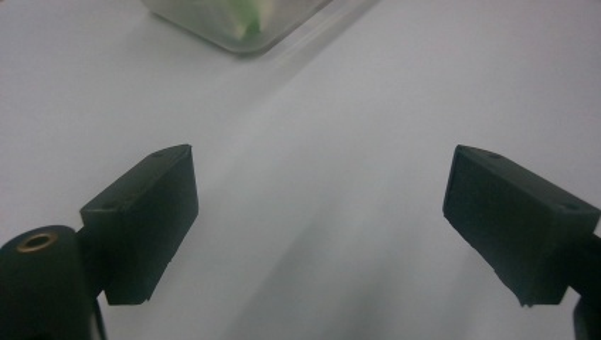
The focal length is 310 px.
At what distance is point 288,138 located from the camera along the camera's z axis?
172 millimetres

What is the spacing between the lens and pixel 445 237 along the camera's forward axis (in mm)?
135

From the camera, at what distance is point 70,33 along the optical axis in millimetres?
250

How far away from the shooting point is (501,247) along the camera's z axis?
0.066 meters

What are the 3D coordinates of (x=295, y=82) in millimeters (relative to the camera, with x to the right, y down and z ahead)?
(-3, -56, 197)

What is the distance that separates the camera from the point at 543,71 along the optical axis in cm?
18.9

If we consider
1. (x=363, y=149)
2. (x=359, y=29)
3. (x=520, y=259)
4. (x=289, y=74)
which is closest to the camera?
(x=520, y=259)

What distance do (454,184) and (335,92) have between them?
0.400 ft

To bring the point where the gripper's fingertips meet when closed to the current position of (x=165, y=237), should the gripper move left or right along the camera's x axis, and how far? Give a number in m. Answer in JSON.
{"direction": "left", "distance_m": 0.044}

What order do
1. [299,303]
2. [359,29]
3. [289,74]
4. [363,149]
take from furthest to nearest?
[359,29]
[289,74]
[363,149]
[299,303]

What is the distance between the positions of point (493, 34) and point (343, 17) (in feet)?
0.348

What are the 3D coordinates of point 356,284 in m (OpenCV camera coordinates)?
(0.023, 0.047, 0.126)

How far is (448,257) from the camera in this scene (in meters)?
0.130

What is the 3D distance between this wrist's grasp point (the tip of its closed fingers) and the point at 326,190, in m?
0.041

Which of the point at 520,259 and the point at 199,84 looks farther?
the point at 199,84

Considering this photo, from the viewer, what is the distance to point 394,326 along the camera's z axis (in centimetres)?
11.7

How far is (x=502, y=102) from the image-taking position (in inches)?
6.96

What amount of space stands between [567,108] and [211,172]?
200mm

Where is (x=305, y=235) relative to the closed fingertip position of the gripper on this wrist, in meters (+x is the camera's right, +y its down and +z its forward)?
(-0.008, 0.028, 0.028)

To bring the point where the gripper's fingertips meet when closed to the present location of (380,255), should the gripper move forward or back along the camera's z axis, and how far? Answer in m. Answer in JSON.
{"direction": "forward", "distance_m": 0.021}

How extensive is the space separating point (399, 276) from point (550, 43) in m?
0.195

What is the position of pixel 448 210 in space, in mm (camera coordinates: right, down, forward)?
(40, 11, 82)

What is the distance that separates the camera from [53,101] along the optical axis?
0.204 meters

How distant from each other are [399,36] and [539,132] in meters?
0.109

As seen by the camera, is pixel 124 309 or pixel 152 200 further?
pixel 124 309

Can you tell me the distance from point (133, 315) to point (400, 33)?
0.230 meters

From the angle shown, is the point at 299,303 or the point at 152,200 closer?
the point at 152,200
